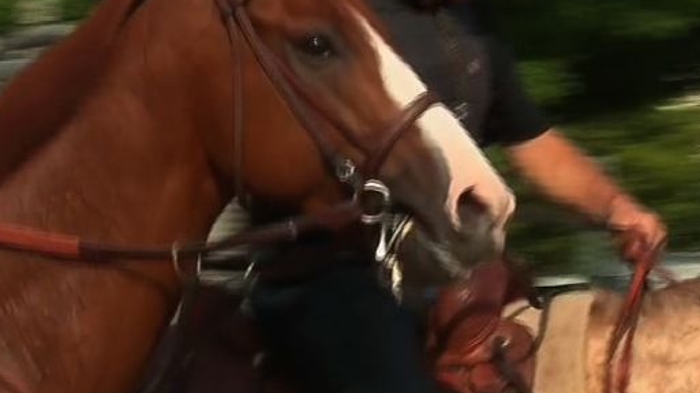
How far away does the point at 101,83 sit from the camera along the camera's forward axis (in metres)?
6.73

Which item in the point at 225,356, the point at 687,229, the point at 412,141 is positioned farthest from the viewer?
the point at 687,229

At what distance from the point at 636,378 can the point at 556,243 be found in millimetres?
3662

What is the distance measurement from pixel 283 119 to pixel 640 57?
20.2 ft

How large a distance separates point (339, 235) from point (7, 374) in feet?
3.25

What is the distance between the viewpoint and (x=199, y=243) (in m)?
6.75

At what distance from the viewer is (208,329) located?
754cm

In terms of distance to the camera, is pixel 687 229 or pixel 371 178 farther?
pixel 687 229

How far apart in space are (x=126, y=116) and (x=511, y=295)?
1475 mm

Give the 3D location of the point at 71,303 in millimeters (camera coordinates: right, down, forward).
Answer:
(-553, 213, 6743)

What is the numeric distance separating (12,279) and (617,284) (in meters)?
2.91

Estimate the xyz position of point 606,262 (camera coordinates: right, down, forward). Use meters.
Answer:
(0.73, 0.19, 9.76)

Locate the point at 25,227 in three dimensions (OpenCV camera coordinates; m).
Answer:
(-0.65, 0.06, 6.76)

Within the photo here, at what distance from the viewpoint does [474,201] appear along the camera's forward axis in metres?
6.34

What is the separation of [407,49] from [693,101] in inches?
193

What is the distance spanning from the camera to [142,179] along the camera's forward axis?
670 cm

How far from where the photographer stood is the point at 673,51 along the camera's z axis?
12.4m

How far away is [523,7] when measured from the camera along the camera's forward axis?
12.1m

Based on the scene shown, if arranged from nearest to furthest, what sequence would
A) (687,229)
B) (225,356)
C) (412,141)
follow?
1. (412,141)
2. (225,356)
3. (687,229)

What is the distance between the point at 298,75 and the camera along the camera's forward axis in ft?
21.1

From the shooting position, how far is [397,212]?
644cm

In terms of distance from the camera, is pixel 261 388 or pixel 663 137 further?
pixel 663 137

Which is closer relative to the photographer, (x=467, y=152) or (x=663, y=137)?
(x=467, y=152)
